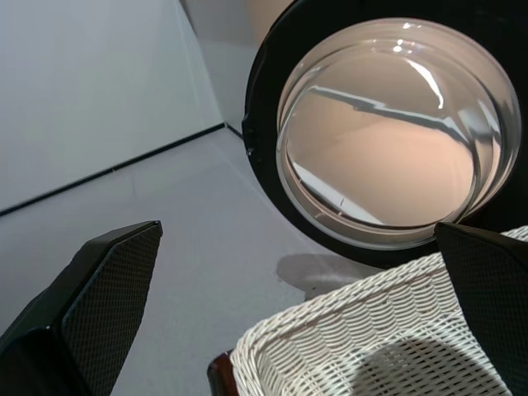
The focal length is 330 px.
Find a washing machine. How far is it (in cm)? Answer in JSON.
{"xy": [382, 125], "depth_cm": 36.7}
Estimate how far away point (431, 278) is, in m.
0.299
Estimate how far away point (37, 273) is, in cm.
115.2
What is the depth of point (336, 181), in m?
0.436
